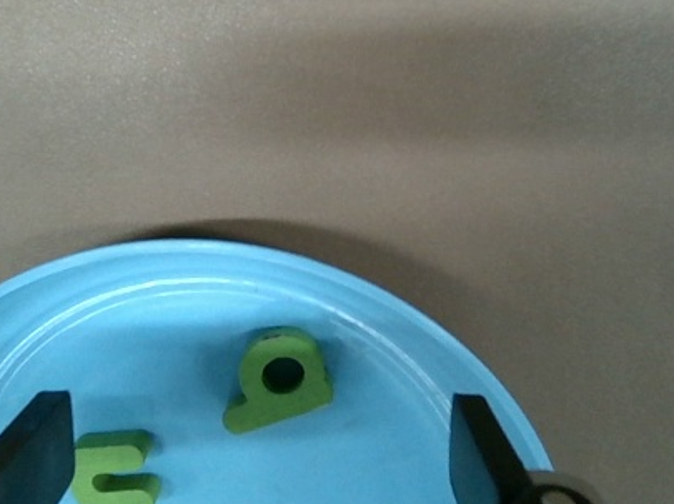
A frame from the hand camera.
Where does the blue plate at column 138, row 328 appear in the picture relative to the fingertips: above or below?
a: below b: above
b: above
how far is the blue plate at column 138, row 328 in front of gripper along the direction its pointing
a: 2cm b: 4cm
a: 2cm
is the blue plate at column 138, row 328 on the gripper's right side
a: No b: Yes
a: No
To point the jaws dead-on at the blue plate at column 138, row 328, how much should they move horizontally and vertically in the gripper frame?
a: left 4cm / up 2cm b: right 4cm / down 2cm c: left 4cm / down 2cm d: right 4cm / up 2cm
a: left 4cm / up 2cm
